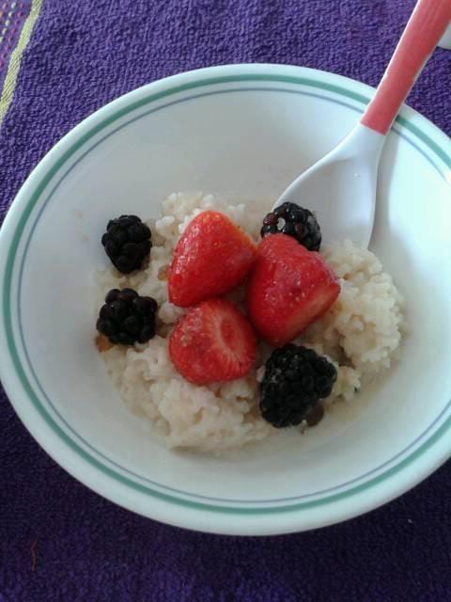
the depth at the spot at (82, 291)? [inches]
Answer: approximately 13.7 inches
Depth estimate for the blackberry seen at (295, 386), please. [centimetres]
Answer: approximately 30.7 centimetres
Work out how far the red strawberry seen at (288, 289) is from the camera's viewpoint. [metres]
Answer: approximately 0.322 metres
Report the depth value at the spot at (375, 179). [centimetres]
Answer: approximately 35.5 centimetres
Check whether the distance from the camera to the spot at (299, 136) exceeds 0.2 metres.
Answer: yes
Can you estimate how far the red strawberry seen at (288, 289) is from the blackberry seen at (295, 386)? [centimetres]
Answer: approximately 3.4 centimetres
